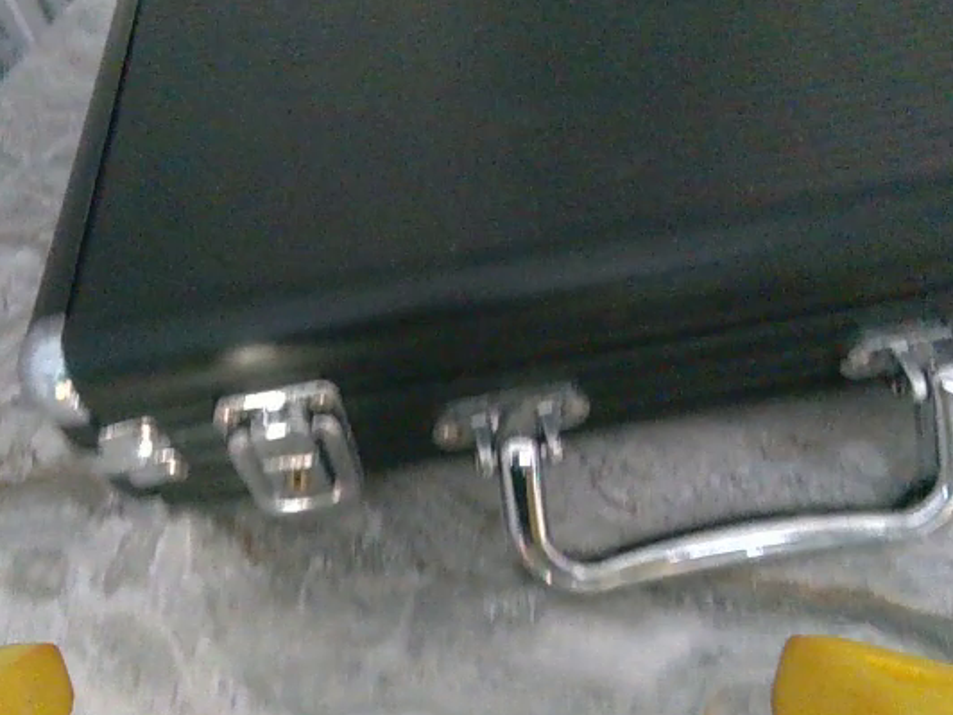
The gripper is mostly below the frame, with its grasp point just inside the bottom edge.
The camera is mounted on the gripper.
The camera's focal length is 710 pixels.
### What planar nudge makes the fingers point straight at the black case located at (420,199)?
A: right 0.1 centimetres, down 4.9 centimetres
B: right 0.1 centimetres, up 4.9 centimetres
B

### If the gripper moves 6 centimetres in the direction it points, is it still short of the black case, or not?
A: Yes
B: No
A

